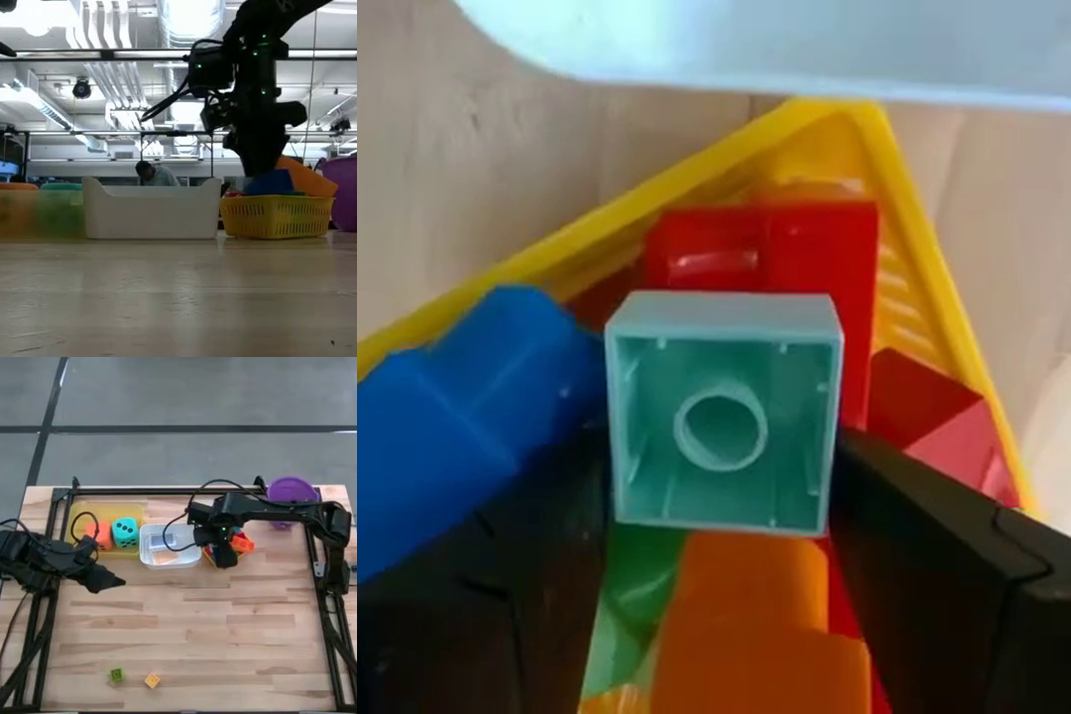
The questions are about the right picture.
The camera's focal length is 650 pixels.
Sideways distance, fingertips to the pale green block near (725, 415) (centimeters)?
Left: 0.2 centimetres.
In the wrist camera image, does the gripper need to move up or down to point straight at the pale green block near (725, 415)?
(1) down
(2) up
2
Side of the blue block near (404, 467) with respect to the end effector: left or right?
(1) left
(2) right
1
